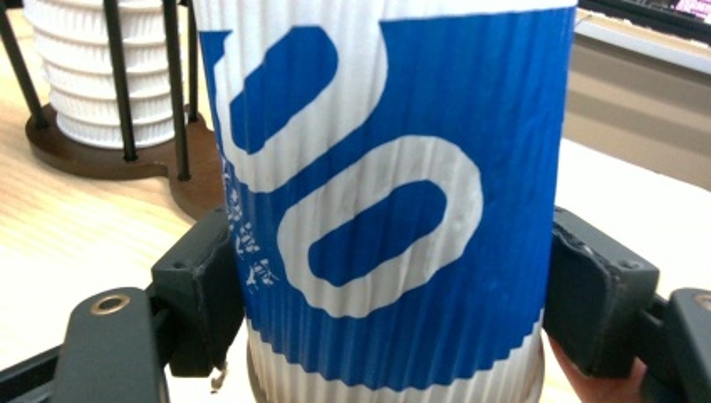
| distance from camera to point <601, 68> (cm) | 129.6 |
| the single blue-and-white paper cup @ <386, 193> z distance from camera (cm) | 4.9 |
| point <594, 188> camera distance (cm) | 36.7 |
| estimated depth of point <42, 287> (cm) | 16.0 |
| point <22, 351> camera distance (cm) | 13.5 |
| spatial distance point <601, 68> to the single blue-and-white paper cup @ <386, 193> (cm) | 159.9 |
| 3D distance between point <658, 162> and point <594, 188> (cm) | 139.2 |
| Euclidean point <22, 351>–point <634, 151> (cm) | 177.2 |
